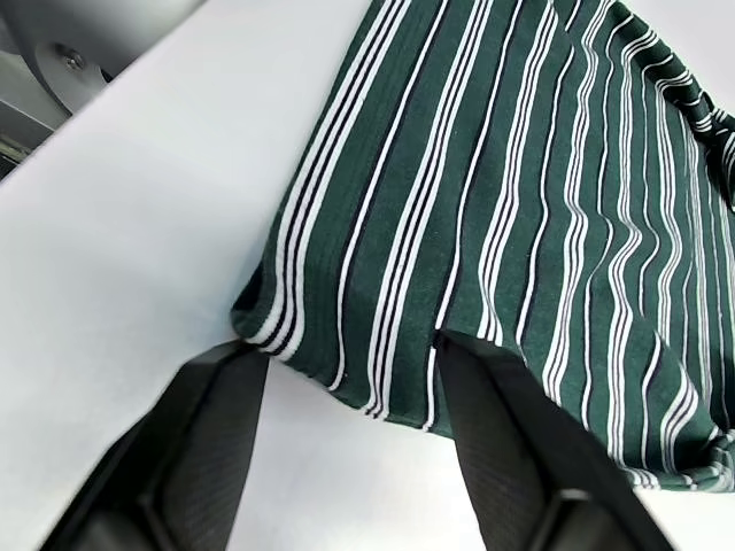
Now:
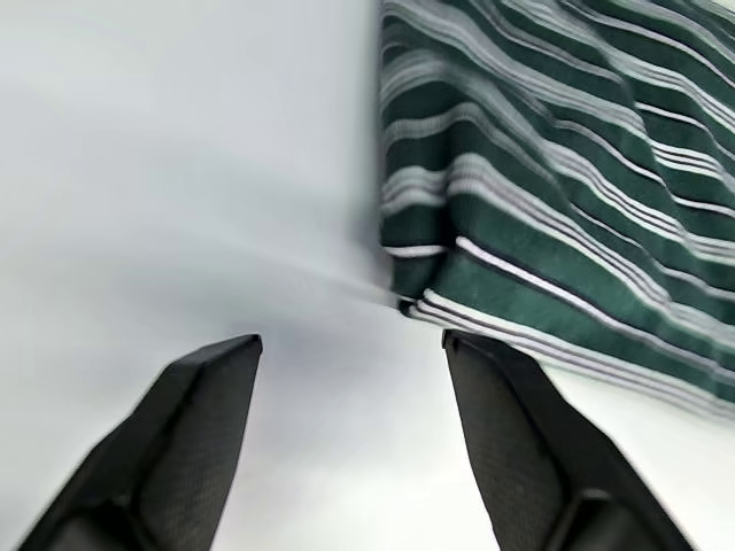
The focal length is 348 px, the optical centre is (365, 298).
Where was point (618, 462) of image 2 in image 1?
on the gripper
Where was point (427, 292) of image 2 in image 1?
moved
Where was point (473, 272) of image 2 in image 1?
moved
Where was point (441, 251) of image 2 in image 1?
moved
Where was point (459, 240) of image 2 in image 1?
moved
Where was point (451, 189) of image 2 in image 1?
moved
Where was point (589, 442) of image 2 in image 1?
on the gripper
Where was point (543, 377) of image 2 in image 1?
on the gripper
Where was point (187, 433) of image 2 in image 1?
on the gripper
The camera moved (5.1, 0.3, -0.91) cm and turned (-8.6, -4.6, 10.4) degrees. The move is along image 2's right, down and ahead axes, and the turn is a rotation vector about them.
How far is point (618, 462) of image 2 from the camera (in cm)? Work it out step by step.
Match in image 1: it moves with the camera, so can't triangulate
Depth by eye ~ 5.6 cm
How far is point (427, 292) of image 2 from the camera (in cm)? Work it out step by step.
Match in image 1: it moved, so can't triangulate
Depth by eye ~ 12.1 cm
